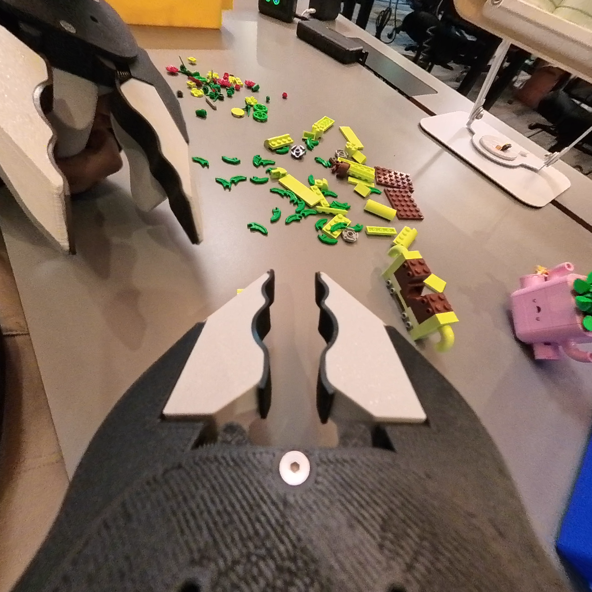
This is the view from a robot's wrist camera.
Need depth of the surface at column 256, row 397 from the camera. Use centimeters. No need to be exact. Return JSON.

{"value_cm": 7}

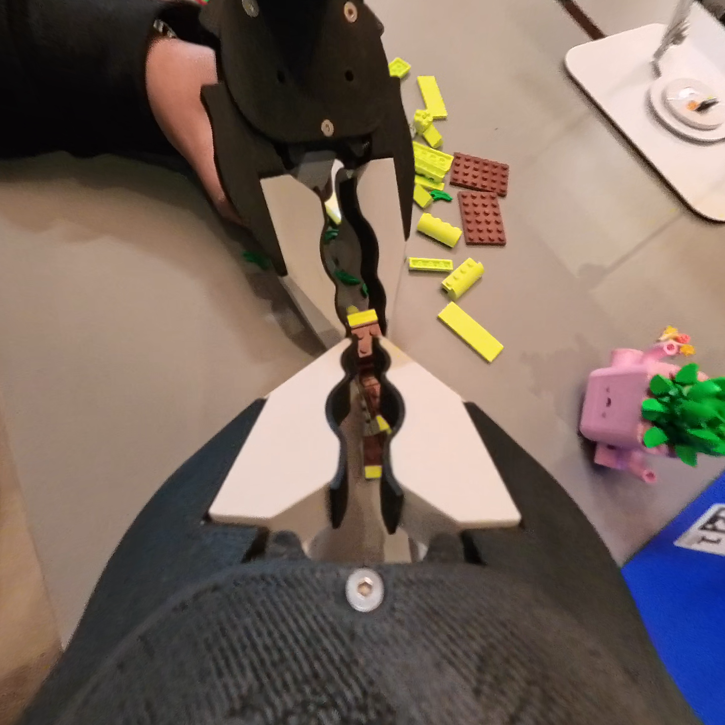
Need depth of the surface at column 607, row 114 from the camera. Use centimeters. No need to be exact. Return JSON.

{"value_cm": 30}

